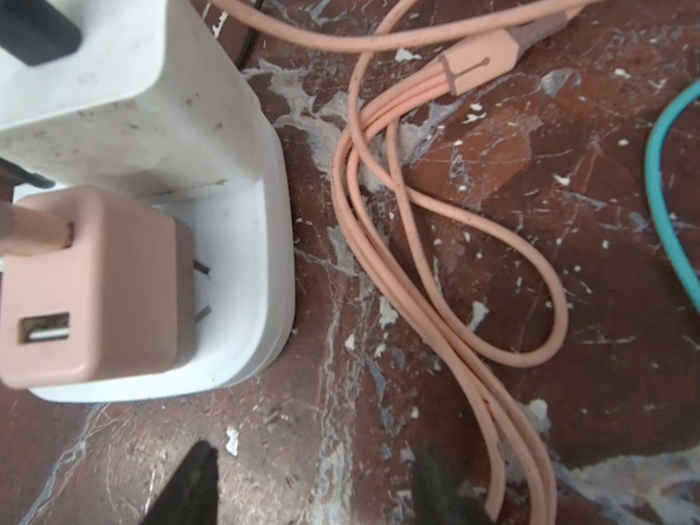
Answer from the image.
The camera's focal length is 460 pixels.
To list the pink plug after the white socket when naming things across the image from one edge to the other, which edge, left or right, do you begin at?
right

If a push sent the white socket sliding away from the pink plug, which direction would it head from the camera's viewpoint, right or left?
right

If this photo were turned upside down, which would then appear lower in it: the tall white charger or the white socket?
the tall white charger

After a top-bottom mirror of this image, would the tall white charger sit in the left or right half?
left

